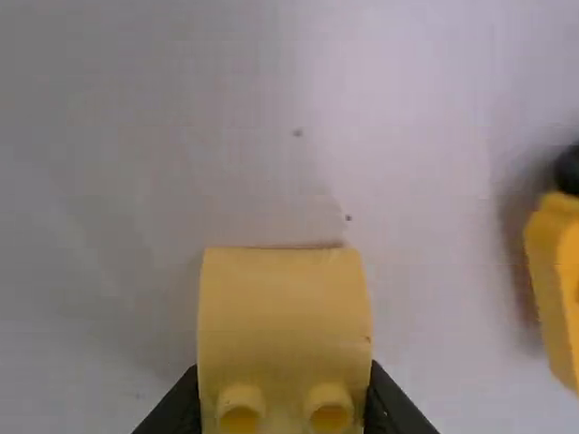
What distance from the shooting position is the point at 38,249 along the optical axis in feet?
0.263

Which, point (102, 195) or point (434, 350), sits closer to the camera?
point (102, 195)

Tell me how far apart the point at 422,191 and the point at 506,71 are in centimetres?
2.9

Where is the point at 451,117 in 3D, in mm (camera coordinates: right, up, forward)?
(34, 21, 88)

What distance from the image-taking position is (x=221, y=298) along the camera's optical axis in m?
0.074

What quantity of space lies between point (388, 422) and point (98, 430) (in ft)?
0.235

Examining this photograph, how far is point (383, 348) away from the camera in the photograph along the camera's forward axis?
0.344 feet

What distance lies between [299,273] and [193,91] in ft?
0.128

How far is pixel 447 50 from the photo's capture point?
0.273 ft

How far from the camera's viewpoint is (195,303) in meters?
0.091

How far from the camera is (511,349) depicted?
0.114m

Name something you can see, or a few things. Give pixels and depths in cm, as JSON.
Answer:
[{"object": "yellow block", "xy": [283, 315], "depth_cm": 7.3}]

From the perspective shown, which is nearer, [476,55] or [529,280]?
[476,55]

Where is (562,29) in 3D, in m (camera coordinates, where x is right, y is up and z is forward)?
(0.055, 0.038, 0.086)

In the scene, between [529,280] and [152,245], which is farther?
[529,280]

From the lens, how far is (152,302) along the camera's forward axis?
0.089 m

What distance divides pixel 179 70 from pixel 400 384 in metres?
0.093

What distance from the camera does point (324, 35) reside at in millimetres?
78
